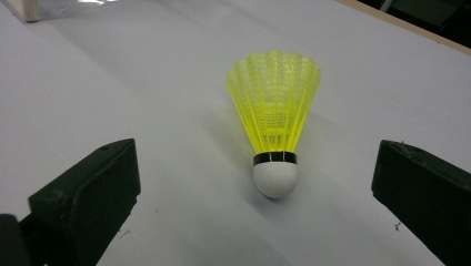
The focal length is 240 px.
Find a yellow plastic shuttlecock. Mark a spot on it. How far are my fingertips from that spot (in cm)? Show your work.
Where the fingertips would meet: at (254, 146), depth ≈ 11.2 cm
Yellow plastic shuttlecock: at (273, 80), depth ≈ 14.4 cm
Forward = object depth − fingertip depth = 14.4 − 11.2 = 3.2 cm
Right of the fingertips ≈ 1.4 cm
Down from the fingertips ≈ -3.8 cm
Straight-line distance = √(forward² + right² + down²) = √(3.2² + 1.4² + (-3.8)²) = 5.2 cm
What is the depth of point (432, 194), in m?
0.069
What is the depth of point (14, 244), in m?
0.043
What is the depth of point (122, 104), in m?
0.183
